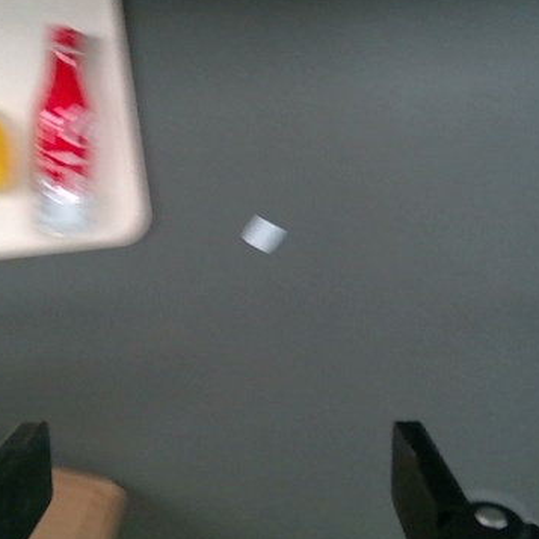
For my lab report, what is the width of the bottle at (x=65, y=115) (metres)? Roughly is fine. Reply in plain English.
From the image, the width of the bottle at (x=65, y=115) is estimated at 0.05 metres.
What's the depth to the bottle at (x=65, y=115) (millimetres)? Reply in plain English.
Seen from the camera, the bottle at (x=65, y=115) lies at a depth of 531 millimetres.
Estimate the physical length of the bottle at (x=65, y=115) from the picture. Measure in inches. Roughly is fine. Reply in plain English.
In the real world, the longest dimension of the bottle at (x=65, y=115) is about 8 inches.
